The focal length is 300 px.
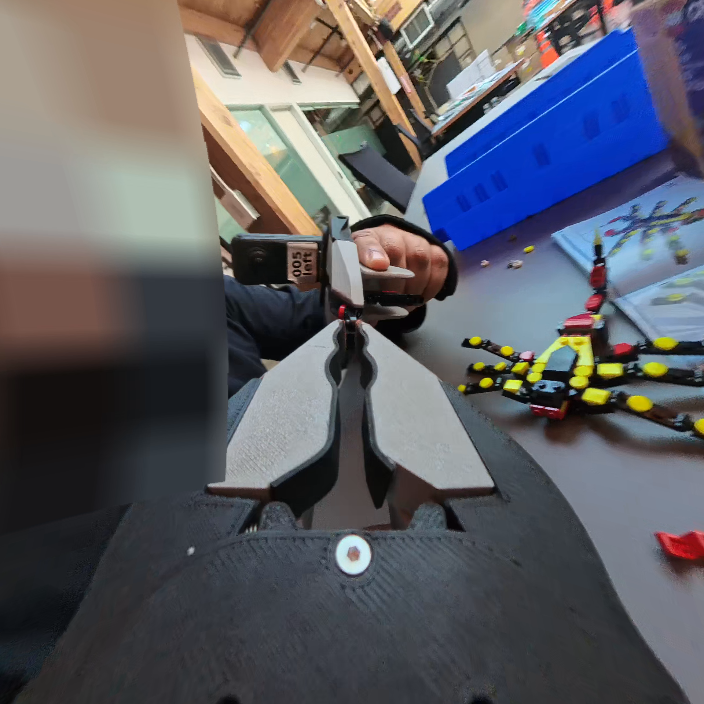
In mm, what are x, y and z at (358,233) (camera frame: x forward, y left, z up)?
(231, -5, 92)

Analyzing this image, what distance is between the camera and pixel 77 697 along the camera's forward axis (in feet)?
0.119

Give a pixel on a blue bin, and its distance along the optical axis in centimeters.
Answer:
(552,145), 33.0 centimeters

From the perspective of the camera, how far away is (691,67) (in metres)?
0.196

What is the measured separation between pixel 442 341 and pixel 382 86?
535.1cm

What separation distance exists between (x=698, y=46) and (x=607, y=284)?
14.6 centimetres

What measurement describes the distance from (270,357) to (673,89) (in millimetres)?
512

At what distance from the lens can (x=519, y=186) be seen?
0.369 meters

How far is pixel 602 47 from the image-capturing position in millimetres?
395

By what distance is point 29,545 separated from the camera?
214 mm

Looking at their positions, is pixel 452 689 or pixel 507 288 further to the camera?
pixel 507 288

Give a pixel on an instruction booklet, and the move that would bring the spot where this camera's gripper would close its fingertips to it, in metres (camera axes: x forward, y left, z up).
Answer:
(647,236), offset (0.073, -0.227, 0.075)

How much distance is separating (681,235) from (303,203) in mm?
4789

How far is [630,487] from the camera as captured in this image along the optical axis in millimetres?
140

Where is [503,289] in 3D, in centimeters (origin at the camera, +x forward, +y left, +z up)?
(31.6, -16.2, 6.7)

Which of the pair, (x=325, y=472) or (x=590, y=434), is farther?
(x=590, y=434)

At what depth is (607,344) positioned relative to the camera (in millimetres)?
197

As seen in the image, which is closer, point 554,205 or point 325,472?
point 325,472

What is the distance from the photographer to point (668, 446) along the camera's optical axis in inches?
5.57
